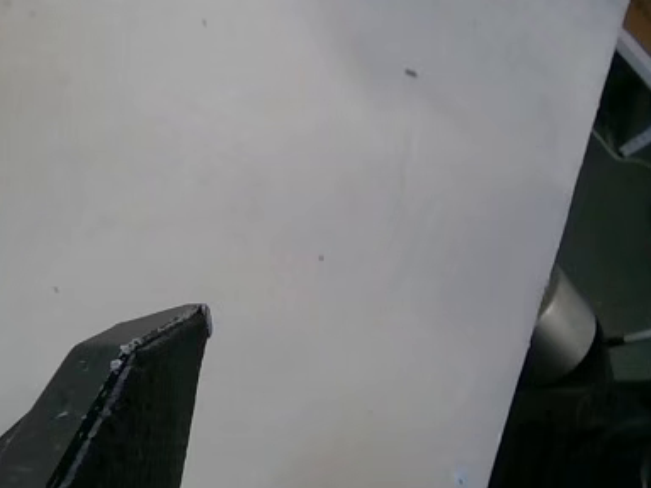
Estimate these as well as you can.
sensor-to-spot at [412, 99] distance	19.6 centimeters.
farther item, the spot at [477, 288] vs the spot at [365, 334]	The spot at [477, 288].
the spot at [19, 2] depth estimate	14.3 centimeters.
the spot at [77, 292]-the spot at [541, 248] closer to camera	The spot at [77, 292].
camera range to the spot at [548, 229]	20.7 centimeters.
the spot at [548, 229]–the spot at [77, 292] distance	14.5 centimeters.
